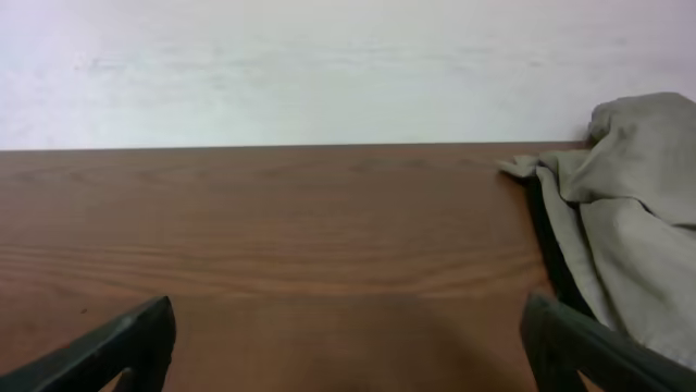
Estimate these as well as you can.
**Question:** Depth reading at pixel (116, 15)?
A: 521 mm
B: 839 mm
**Answer:** A

**Question:** Of pixel (569, 185) and pixel (454, 108), which lies nearer to the camera?
A: pixel (454, 108)
B: pixel (569, 185)
**Answer:** B

**Question:** How far does pixel (592, 260) lie from the point of view of this shot?
A: 461 mm
B: 303 mm
**Answer:** B

**Question:** Please determine how far apart pixel (99, 187) and pixel (569, 185) are.
A: 613 mm
B: 315 mm
**Answer:** A

